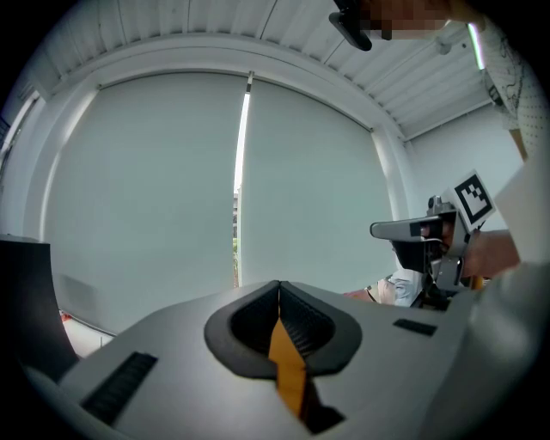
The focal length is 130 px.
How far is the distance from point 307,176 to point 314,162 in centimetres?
15.6

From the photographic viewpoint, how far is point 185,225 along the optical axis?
0.595 metres

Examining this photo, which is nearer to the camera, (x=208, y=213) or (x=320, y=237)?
(x=208, y=213)

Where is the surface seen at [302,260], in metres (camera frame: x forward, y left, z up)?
(0.802, -0.174, -0.268)

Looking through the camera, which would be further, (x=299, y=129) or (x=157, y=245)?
(x=299, y=129)

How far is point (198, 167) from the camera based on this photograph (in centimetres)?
64.9

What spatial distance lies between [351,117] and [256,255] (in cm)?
198.6

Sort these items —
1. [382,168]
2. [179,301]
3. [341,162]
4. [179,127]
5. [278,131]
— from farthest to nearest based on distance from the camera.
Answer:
[382,168], [341,162], [278,131], [179,127], [179,301]

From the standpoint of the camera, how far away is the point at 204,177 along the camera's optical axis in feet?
2.158

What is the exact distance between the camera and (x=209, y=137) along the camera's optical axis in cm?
68.8

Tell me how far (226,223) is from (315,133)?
1.056 m

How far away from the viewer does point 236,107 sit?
78.0cm

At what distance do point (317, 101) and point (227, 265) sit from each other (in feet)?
5.902

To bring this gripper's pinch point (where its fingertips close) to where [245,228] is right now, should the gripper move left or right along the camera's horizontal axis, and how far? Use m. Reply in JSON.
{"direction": "left", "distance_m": 0.177}

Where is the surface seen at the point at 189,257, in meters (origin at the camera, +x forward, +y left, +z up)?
(0.582, 0.444, -0.197)

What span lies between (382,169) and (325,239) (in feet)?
4.814

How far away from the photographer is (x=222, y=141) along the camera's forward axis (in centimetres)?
71.4

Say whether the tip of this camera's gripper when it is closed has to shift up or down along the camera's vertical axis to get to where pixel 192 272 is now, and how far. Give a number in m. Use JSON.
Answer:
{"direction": "down", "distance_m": 0.225}

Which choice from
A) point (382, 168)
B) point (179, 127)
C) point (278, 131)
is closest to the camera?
point (179, 127)

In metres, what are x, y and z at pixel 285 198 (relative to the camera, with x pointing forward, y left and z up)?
(0.816, -0.063, 0.129)

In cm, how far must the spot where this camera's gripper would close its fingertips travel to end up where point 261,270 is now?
64.9

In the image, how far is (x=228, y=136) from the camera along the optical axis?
2.400 feet

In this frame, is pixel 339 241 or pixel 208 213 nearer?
pixel 208 213

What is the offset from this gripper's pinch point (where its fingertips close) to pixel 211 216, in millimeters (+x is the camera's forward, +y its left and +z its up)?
(538, 348, 65)

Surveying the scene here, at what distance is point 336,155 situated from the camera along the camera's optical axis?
41.77 inches

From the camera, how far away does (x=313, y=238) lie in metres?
0.850

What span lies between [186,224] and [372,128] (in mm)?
2544
